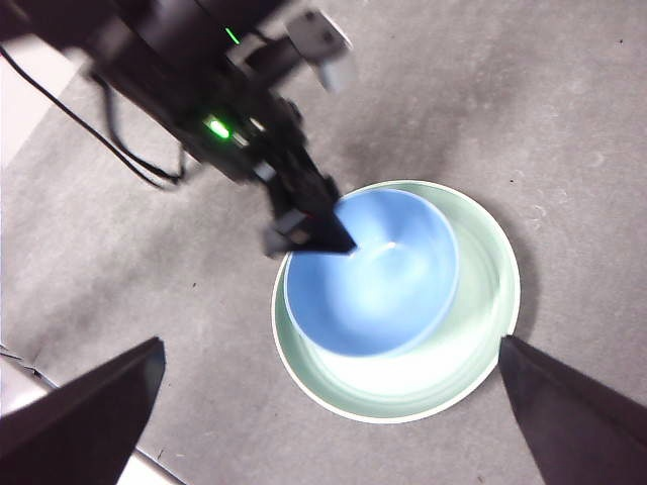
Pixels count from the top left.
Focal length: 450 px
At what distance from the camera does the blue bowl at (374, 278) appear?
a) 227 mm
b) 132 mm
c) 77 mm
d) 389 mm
d
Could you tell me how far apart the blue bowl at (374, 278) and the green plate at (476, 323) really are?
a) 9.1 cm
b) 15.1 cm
a
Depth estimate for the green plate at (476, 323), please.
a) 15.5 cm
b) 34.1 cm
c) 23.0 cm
b
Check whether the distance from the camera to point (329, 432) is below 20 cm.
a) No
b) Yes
a
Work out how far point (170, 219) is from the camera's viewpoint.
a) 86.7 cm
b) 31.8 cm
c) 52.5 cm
c
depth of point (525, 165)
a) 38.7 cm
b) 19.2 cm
a
